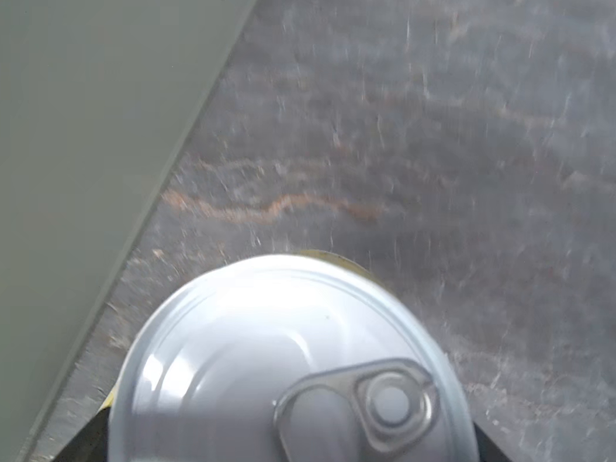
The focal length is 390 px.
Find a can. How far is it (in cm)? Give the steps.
Location: (293, 449)
Edge pixels: (111, 415), (469, 415)
Size in pixels = 469 - 111 = 358 px
True size ≈ 7.3 cm
Distance = focal length * true size / size in pixels = 390 * 7.3 / 358 = 8.0 cm
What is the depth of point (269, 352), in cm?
8.1
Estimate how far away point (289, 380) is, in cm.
8.0
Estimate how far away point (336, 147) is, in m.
0.30
